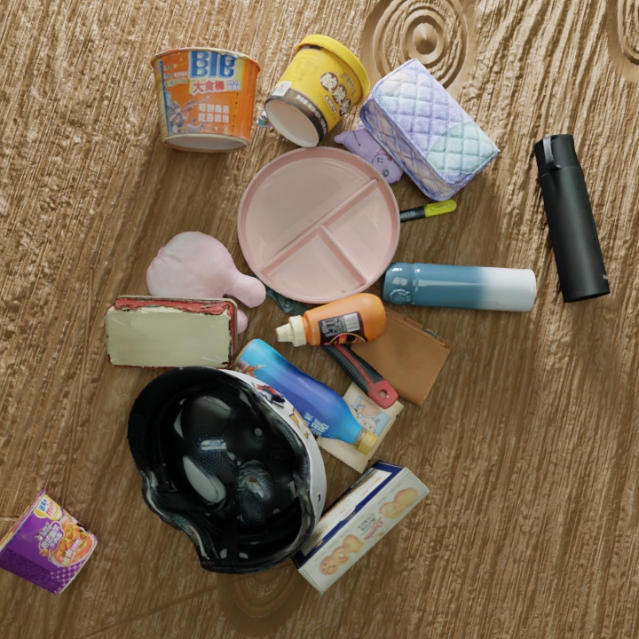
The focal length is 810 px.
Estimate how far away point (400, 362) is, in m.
1.148
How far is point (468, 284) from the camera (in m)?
1.135
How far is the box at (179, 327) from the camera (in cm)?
108.1
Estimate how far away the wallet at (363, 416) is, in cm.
115.0
